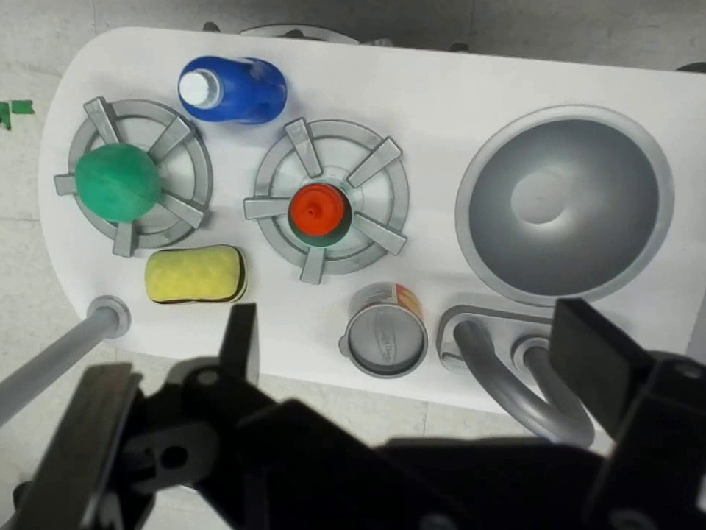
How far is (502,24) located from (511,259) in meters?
0.612

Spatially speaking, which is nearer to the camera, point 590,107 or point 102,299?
point 590,107

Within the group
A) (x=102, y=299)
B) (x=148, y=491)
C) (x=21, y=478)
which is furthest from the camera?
(x=21, y=478)

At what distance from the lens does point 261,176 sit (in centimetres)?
47.1

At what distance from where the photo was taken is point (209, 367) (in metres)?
0.115

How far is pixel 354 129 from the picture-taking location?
45.8 cm

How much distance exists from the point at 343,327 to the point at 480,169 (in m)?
0.184

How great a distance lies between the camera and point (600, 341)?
0.459ft

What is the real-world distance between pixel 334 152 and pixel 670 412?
39.1 centimetres

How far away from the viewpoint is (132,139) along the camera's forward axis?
479 mm

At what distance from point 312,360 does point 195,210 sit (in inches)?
7.01

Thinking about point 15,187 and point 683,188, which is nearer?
point 683,188

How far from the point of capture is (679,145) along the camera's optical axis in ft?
1.504

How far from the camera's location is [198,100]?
0.361 meters

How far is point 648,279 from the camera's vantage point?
498 mm

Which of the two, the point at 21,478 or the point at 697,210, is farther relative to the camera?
the point at 21,478

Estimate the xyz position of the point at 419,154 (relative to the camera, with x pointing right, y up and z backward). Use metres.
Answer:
(0.055, 0.093, -0.459)

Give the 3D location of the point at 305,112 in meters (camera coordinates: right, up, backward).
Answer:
(-0.041, 0.131, -0.462)

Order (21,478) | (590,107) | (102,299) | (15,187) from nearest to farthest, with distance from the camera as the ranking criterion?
1. (590,107)
2. (102,299)
3. (15,187)
4. (21,478)

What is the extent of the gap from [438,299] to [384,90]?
0.614 ft

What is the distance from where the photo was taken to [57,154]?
48.9 cm

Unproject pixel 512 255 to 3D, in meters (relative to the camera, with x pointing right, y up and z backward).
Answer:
(0.137, 0.009, -0.479)

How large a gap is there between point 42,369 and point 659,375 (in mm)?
435
